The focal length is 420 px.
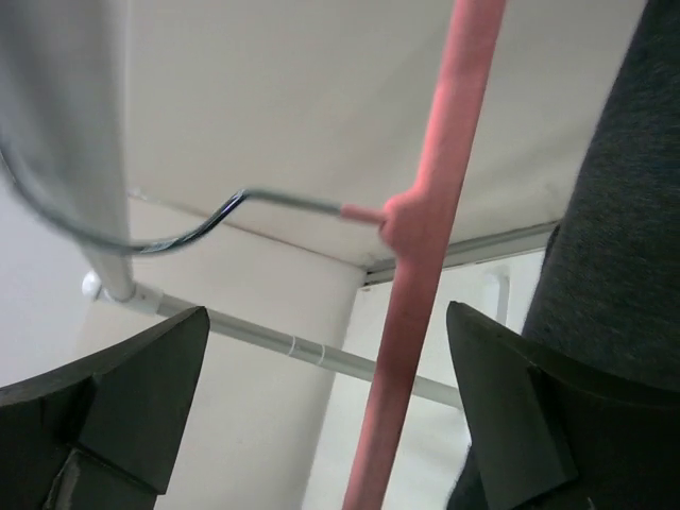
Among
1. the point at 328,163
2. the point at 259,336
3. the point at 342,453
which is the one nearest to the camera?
the point at 259,336

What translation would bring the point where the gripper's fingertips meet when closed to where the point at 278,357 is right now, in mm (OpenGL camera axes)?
(-142, -212, -828)

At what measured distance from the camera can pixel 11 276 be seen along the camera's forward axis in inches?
30.02

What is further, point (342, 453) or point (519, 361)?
point (342, 453)

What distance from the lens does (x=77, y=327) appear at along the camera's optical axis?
0.80 metres

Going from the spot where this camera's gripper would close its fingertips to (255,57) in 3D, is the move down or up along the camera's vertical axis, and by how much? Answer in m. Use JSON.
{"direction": "up", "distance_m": 0.227}

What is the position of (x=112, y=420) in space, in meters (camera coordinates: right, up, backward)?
(-0.048, -0.034, -0.087)

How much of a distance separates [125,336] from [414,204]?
0.89 meters

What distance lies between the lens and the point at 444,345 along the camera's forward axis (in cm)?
66.2

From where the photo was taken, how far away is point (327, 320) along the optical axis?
1027mm

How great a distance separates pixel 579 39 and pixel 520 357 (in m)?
0.32

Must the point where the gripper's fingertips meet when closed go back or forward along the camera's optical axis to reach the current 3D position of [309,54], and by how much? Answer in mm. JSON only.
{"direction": "forward", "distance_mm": 257}

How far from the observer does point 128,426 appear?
0.09 m

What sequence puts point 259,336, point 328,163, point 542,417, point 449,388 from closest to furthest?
1. point 542,417
2. point 259,336
3. point 449,388
4. point 328,163

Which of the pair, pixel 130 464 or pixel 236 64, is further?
pixel 236 64

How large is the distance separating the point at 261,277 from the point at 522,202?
0.61 m

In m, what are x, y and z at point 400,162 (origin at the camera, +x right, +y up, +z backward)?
(0.076, 0.126, -0.553)

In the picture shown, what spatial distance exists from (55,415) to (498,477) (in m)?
0.10

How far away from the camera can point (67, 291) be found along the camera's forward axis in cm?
79.4

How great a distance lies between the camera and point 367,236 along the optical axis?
0.87 metres

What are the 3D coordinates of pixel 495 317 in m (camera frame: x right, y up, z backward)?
(0.206, -0.079, -0.561)

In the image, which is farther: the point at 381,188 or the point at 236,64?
the point at 381,188

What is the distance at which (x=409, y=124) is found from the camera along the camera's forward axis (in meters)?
0.47

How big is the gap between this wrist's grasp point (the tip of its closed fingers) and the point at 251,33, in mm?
355

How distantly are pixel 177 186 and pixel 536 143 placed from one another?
664 mm

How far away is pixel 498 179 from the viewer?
522 mm

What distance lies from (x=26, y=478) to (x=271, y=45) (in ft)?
1.38
